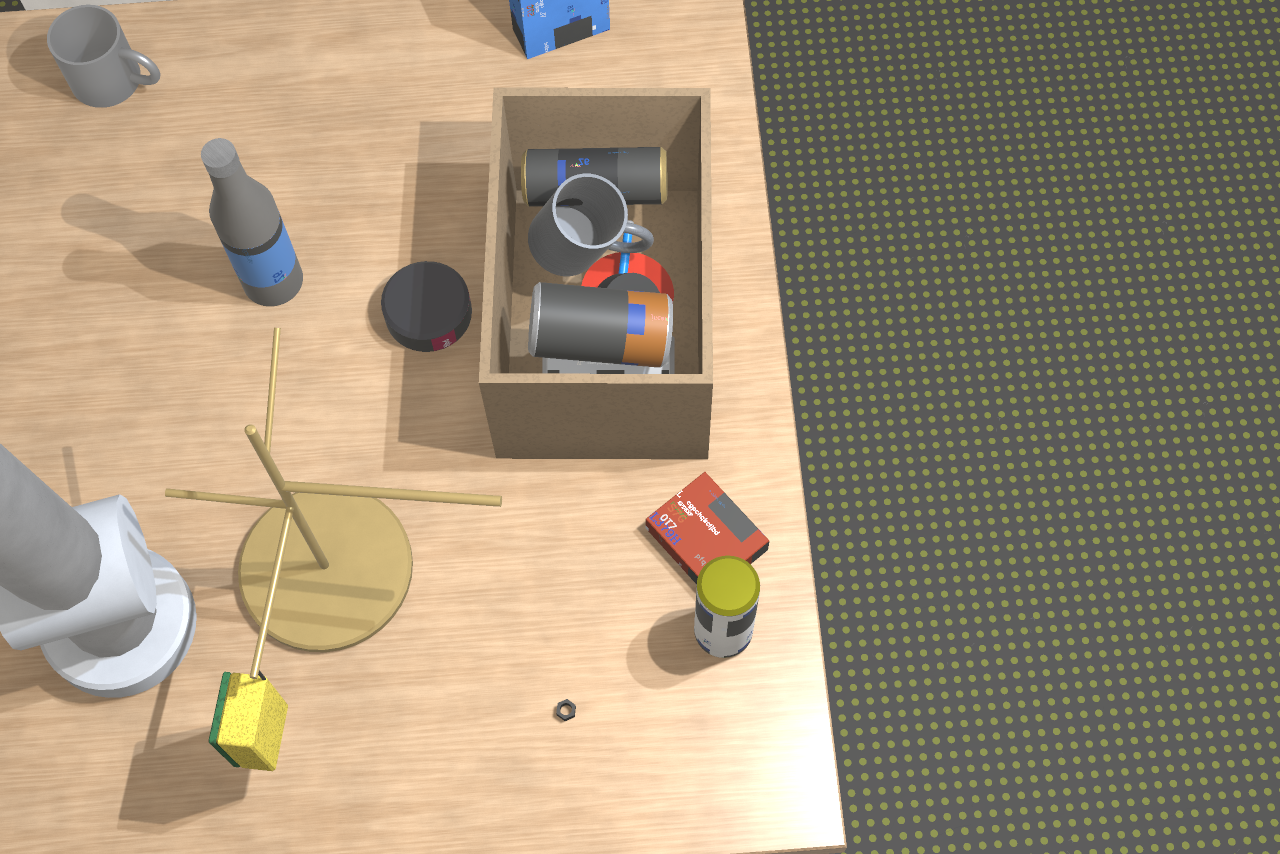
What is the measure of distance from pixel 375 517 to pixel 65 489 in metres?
0.298

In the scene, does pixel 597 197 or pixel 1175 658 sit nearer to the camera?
pixel 597 197

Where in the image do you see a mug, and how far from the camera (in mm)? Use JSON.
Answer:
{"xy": [89, 44], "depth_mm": 1809}

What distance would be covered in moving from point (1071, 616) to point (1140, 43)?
36.55 inches

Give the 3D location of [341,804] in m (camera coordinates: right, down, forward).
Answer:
(-0.260, 0.328, 1.509)

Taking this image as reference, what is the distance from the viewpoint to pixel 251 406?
166.1 centimetres

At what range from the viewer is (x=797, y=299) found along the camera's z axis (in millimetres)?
2475

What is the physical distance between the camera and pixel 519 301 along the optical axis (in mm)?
1699

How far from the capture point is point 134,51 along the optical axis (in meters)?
1.746

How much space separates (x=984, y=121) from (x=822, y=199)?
0.921 ft

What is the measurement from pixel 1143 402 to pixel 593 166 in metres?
1.116

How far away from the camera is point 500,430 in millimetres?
1574

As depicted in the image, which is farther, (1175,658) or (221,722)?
(1175,658)

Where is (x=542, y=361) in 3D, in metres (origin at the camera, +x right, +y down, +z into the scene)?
(-0.094, -0.063, 1.673)

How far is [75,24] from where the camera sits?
1775 millimetres

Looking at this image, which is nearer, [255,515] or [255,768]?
[255,768]

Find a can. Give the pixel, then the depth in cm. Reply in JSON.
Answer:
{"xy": [600, 325], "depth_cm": 150.5}

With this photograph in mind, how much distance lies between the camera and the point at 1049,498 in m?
2.350

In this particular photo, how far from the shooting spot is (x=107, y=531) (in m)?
1.395
